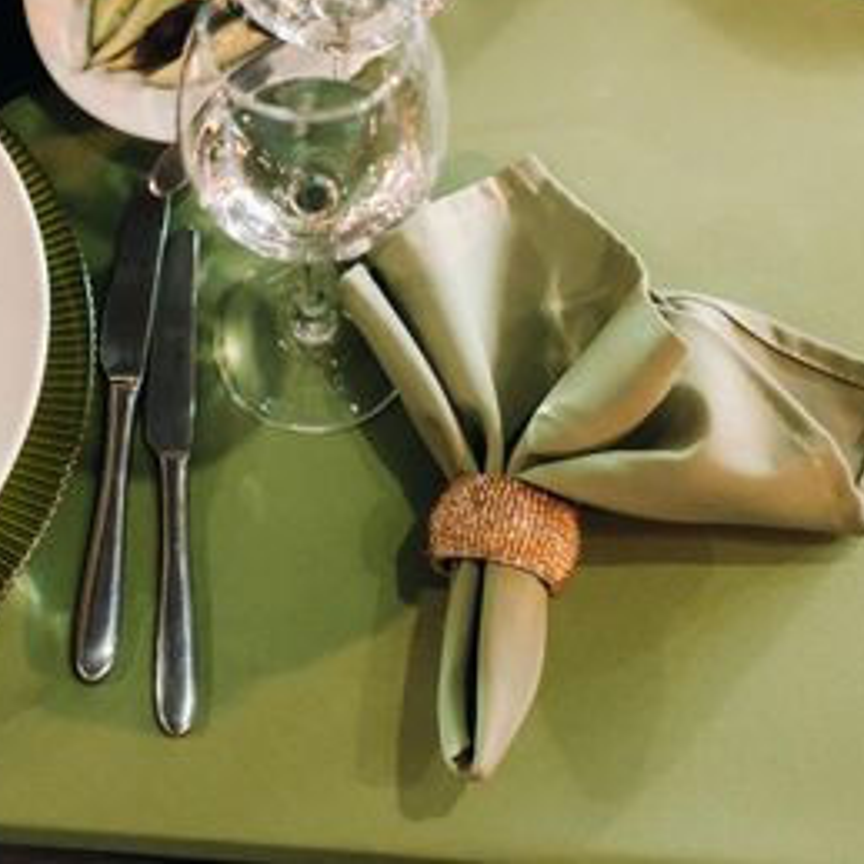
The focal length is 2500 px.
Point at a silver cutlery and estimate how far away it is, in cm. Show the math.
Pixel: (121, 421)
Endpoints: (88, 675), (148, 181)
Span in the image = sqrt((148 - 88)**2 + (675 - 181)**2) = 498 px
Physical span ~ 20.3 cm
Depth = focal length * physical span / span in the image = 2500 * 20.3 / 498 = 101.9 cm
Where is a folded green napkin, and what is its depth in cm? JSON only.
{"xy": [598, 408], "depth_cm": 95.1}
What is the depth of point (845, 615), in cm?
96.6
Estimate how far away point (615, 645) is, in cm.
96.8
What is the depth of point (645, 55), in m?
1.099
